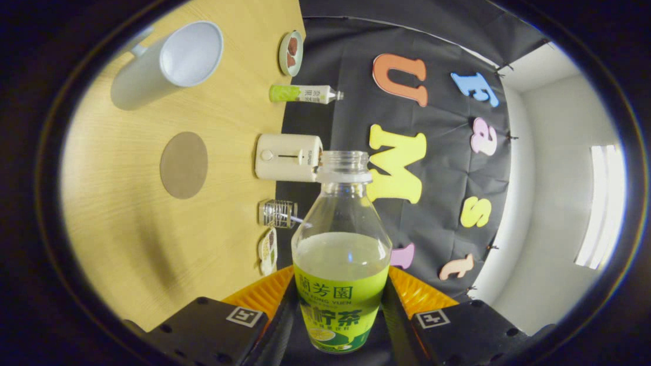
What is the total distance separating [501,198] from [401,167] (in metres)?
0.801

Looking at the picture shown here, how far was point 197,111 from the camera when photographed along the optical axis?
24.3cm

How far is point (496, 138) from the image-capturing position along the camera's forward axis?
73.5 cm

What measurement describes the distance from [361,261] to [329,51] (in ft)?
3.038

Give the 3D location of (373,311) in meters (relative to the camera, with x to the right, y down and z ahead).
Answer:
(0.032, 0.106, 0.103)

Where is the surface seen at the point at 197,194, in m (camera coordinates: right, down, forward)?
(-0.232, 0.019, 0.282)

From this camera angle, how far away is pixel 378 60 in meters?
0.667

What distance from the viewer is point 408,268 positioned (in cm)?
83.9

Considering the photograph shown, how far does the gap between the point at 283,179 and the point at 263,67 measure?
1.243 feet

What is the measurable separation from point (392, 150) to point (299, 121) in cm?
40.8

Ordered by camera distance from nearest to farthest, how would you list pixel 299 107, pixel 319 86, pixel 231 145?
1. pixel 231 145
2. pixel 319 86
3. pixel 299 107

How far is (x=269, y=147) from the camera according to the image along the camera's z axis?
1.510 feet

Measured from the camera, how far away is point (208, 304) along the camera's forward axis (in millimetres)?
65

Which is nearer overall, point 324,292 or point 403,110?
point 324,292

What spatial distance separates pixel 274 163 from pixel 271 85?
29.5 centimetres

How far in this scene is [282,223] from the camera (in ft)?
1.830

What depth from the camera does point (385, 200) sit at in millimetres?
791

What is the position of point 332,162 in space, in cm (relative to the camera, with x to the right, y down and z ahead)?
(0.4, -1.4, 11.1)

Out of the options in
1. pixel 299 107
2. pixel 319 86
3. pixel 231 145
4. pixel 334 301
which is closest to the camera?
pixel 334 301

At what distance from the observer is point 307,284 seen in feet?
0.332

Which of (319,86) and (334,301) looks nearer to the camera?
(334,301)

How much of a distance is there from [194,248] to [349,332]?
1.022ft
